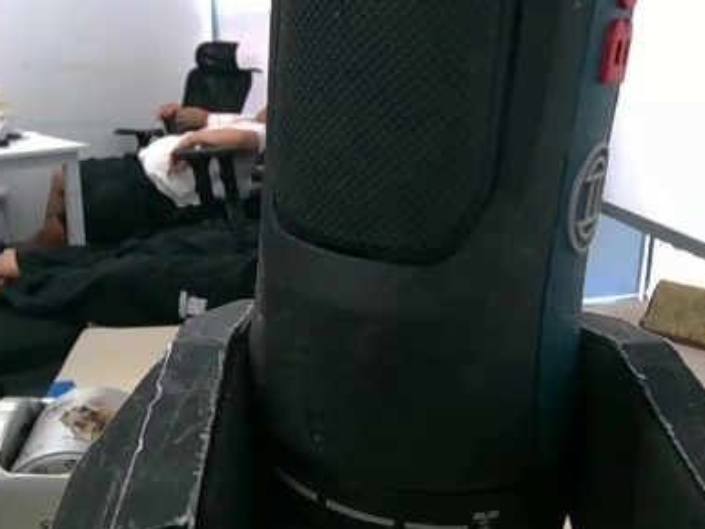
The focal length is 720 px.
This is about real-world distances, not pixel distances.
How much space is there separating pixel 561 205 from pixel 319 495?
0.04m

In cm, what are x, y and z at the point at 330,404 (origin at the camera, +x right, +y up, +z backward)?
(-0.2, -1.4, -7.1)

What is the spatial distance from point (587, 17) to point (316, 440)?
4.7 cm

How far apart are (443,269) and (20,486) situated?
10.06 inches

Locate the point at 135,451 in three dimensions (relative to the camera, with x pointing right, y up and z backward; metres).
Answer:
(-0.019, -0.016, -0.063)

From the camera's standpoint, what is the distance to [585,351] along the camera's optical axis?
0.266ft

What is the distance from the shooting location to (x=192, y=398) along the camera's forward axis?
6.9 cm

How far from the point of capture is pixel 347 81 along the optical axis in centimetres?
6.2

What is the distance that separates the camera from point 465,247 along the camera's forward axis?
6.4 centimetres

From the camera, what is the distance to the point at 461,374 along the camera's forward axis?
2.67 inches

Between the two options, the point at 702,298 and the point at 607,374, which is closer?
the point at 607,374

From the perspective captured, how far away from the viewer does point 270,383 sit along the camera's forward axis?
0.246 ft

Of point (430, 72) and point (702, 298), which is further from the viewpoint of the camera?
point (702, 298)

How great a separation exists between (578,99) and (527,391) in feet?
0.09

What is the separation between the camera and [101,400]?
0.960 feet

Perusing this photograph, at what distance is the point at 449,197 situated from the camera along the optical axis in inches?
2.46

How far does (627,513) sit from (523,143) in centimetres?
3.8

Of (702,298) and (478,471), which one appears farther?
(702,298)

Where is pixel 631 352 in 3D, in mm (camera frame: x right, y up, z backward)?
(29, -9, -75)

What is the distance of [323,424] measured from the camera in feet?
0.24
